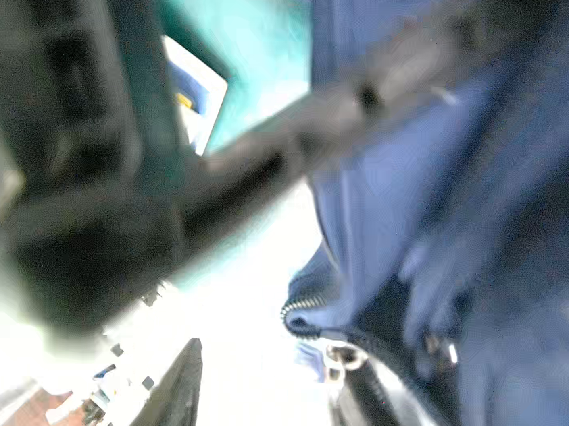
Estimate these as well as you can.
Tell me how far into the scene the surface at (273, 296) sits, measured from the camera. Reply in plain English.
Somewhere near 218 millimeters.
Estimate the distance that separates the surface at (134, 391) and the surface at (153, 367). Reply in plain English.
Close to 8 millimeters.
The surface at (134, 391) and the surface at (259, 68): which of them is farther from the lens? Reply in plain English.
The surface at (259, 68), by depth.
